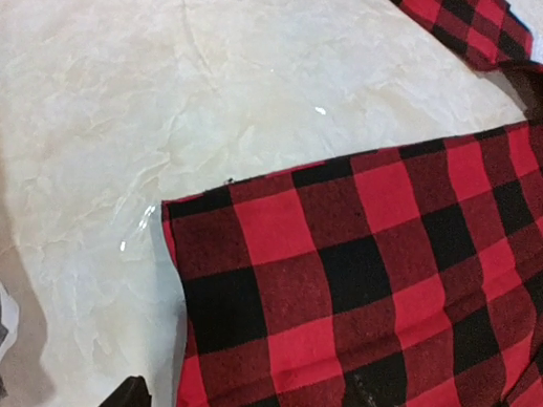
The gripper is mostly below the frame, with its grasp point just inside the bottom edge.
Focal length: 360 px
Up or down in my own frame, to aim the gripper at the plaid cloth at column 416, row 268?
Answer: down
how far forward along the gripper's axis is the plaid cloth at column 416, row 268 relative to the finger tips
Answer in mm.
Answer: 108 millimeters
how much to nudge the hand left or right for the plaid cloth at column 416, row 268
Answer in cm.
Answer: right by 10.6 centimeters
